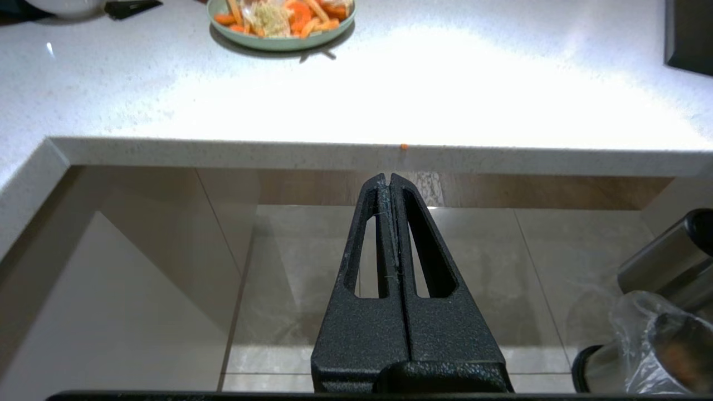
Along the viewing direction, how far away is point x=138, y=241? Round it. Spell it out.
Fifty-three centimetres.
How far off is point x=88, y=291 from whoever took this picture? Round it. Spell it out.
Forty-three centimetres.
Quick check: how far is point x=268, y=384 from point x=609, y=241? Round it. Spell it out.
One hundred twenty-eight centimetres.
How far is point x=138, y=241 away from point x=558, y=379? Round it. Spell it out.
One hundred eleven centimetres.
